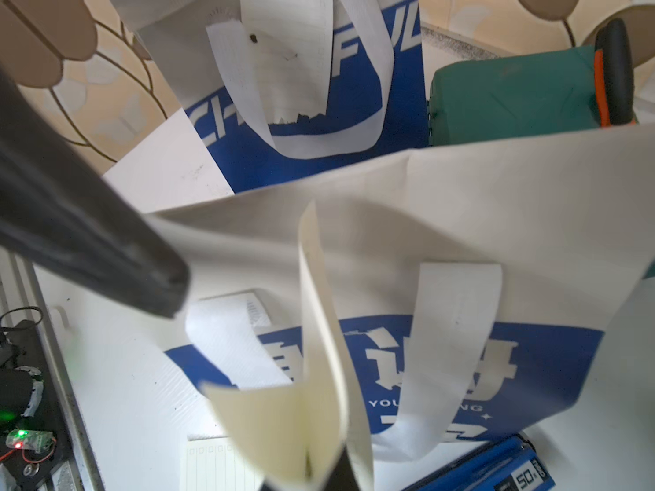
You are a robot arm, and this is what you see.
How far back from the lens is the surface at (411,302)?
1: 5.8 cm
2: 12.4 cm
3: 2.8 cm
=> 2
How far back from the lens is the surface at (502,152)?
1: 15.0 cm
2: 8.1 cm
=> 2
How far back from the lens is the surface at (542,179)?
1: 4.2 cm
2: 3.0 cm
3: 8.5 cm
4: 6.0 cm
=> 3
How far back from the lens is the surface at (201,409)?
1: 32.0 cm
2: 17.4 cm
3: 58.9 cm
4: 9.4 cm
=> 1
How far back from the lens is the surface at (445,240)?
1: 10.2 cm
2: 18.5 cm
3: 3.1 cm
4: 5.6 cm
=> 1
How far back from the lens is the surface at (568,289)?
1: 11.3 cm
2: 20.7 cm
=> 1
